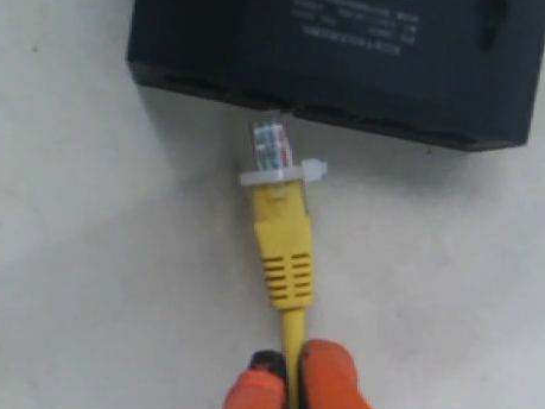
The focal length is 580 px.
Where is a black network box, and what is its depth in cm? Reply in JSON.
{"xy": [425, 60], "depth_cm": 11.6}
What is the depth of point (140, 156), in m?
0.131
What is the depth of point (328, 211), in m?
0.140
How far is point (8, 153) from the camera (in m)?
0.125
